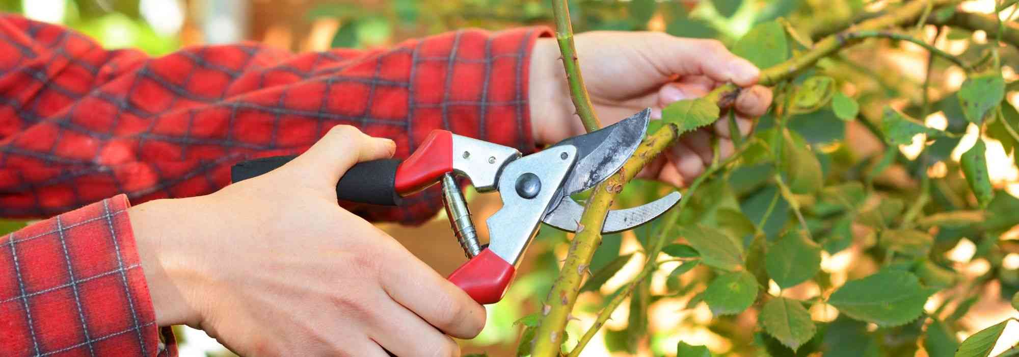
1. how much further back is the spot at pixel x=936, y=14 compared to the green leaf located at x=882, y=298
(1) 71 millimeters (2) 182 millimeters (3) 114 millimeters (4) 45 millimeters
3
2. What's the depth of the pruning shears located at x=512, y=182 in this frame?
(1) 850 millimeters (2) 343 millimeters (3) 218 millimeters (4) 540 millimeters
4
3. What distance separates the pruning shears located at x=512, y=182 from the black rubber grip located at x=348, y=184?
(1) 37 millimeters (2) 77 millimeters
2
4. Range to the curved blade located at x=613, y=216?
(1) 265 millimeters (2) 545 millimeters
2
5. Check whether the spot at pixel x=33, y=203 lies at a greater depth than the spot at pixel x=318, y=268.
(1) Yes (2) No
1
